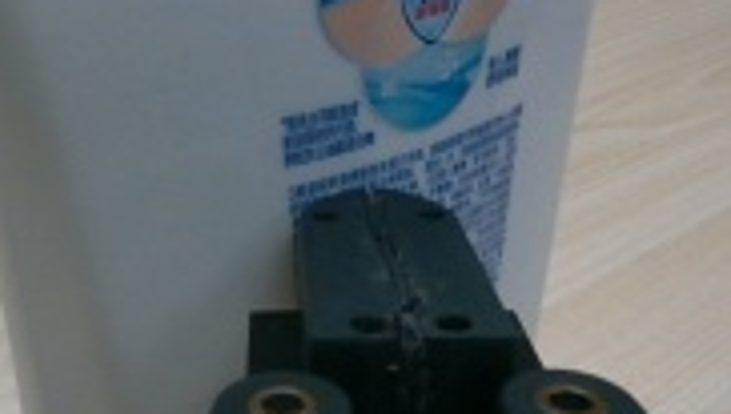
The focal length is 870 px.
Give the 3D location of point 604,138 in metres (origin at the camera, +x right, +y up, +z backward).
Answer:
(0.099, 0.029, -0.371)

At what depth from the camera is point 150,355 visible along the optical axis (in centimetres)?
9.3

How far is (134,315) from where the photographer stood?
9.0 cm

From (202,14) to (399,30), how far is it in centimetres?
3.6

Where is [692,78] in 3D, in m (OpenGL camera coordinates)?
(0.155, 0.061, -0.427)

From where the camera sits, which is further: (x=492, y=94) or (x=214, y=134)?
(x=492, y=94)

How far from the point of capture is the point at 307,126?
90mm

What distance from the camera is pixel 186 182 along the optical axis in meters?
0.09

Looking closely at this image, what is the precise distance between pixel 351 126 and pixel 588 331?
7.44 inches

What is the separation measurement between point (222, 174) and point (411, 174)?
26mm

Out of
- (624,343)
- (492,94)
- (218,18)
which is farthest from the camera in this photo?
(624,343)

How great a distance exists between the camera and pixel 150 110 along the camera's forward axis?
80mm

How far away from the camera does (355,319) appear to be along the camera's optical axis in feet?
0.26

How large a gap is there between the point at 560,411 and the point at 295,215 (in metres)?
0.04

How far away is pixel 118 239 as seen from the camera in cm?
8.5

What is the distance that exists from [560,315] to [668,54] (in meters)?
0.23

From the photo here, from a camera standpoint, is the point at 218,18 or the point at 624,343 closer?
the point at 218,18

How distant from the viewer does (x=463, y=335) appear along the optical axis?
0.256ft

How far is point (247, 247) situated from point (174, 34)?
26 mm

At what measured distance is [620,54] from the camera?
449 mm

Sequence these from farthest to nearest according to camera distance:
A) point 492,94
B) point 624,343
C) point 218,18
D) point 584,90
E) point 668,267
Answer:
point 584,90 → point 668,267 → point 624,343 → point 492,94 → point 218,18

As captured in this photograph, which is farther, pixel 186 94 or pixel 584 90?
pixel 584 90

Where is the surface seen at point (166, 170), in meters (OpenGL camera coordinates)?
(-0.020, 0.004, -0.084)
